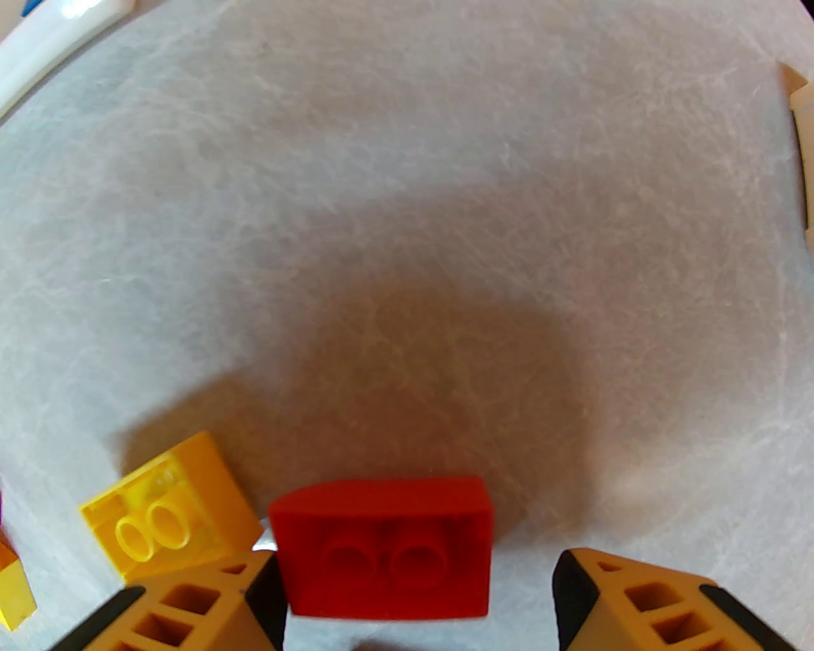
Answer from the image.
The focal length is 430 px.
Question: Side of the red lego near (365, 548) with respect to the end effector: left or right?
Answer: left

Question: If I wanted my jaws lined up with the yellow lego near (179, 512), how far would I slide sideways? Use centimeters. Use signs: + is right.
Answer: -5.7

